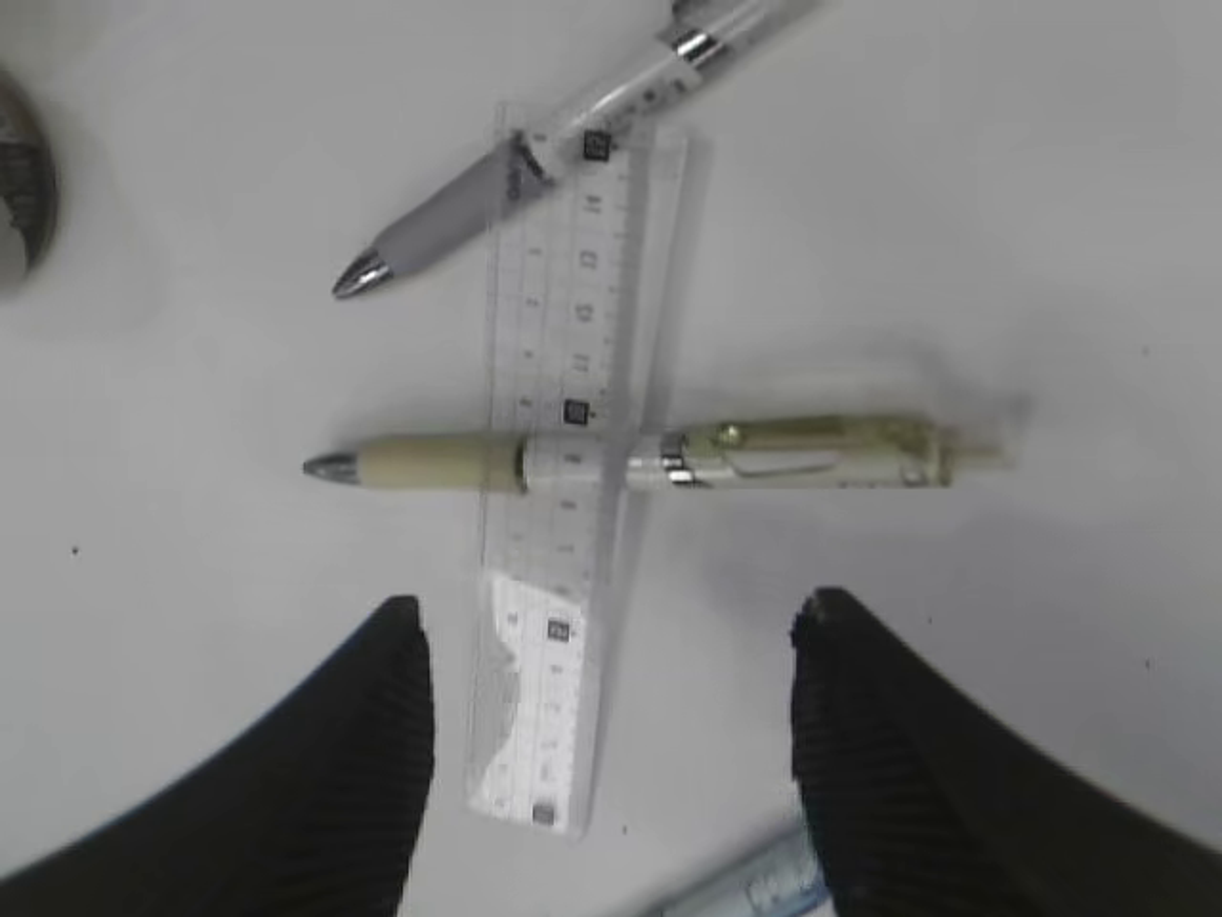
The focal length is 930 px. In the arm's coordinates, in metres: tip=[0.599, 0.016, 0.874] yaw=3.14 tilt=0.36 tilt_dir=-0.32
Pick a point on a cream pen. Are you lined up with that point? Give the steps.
Cream pen: at (652, 459)
Going straight down, the gripper lands at: (721, 441)
Gap right in the picture ≈ -0.015 m
Gap up in the picture ≈ -0.006 m
Picture right, in the arm's axes = (cos(yaw), sin(yaw)) = (cos(3.14), sin(3.14)) = (-1.000, 0.002)
Picture up, in the arm's axes = (-sin(yaw), cos(yaw)) = (-0.002, -1.000)
Move = gap right * picture right + gap up * picture up = -0.015 * (-1.000, 0.002) + (-0.006) * (-0.002, -1.000) = (0.015, 0.006) m
Target = tip + move = (0.599, 0.016) + (0.015, 0.006) = (0.614, 0.022) m
Length of the move = sqrt(0.015^2 + 0.006^2) = 0.016 m
Lined up (within 0.02 m)? 0.016 < 0.02, so yes
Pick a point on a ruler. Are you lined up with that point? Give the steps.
Ruler: at (566, 575)
Going straight down, the gripper lands at: (721, 441)
Gap right in the picture ≈ -0.034 m
Gap up in the picture ≈ -0.035 m
Picture right, in the arm's axes = (cos(yaw), sin(yaw)) = (cos(3.14), sin(3.14)) = (-1.000, 0.002)
Picture up, in the arm's axes = (-sin(yaw), cos(yaw)) = (-0.002, -1.000)
Move = gap right * picture right + gap up * picture up = -0.034 * (-1.000, 0.002) + (-0.035) * (-0.002, -1.000) = (0.034, 0.035) m
Target = tip + move = (0.599, 0.016) + (0.034, 0.035) = (0.633, 0.051) m
Length of the move = sqrt(0.034^2 + 0.035^2) = 0.049 m
Lined up (within 0.02 m)? 0.049 >= 0.02, so no
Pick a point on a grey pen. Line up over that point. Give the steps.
Grey pen: at (554, 155)
Going straight down, the gripper lands at: (721, 441)
Gap right in the picture ≈ -0.038 m
Gap up in the picture ≈ 0.055 m
Picture right, in the arm's axes = (cos(yaw), sin(yaw)) = (cos(3.14), sin(3.14)) = (-1.000, 0.002)
Picture up, in the arm's axes = (-sin(yaw), cos(yaw)) = (-0.002, -1.000)
Move = gap right * picture right + gap up * picture up = -0.038 * (-1.000, 0.002) + 0.055 * (-0.002, -1.000) = (0.038, -0.055) m
Target = tip + move = (0.599, 0.016) + (0.038, -0.055) = (0.637, -0.039) m
Length of the move = sqrt(0.038^2 + (-0.055)^2) = 0.067 m
Already lined up (within 0.02 m)? 0.067 >= 0.02, so no
